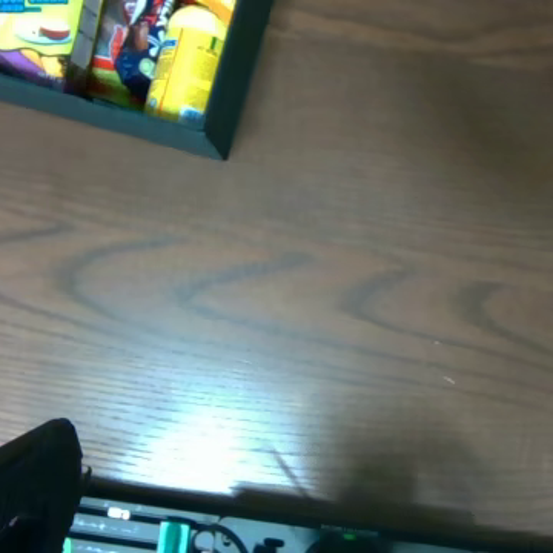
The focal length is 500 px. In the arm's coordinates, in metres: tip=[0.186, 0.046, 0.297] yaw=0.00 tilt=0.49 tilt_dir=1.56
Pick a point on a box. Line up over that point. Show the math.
Box: pixel (205, 140)
Where the gripper would land: (315, 340)
Offset right in the picture ≈ -0.080 m
Offset up in the picture ≈ 0.145 m
Picture right, in the arm's axes = (cos(yaw), sin(yaw)) = (cos(0.00), sin(0.00)) = (1.000, 0.000)
Picture up, in the arm's axes = (-sin(yaw), cos(yaw)) = (0.000, 1.000)
Move = offset right * picture right + offset up * picture up = -0.080 * (1.000, 0.000) + 0.145 * (0.000, 1.000) = (-0.080, 0.145) m
Goal = tip + move = (0.186, 0.046) + (-0.080, 0.145) = (0.106, 0.191) m
Distance to move = sqrt((-0.080)^2 + 0.145^2) = 0.166 m
Lined up already (within 0.02 m)? 0.166 >= 0.02, so no
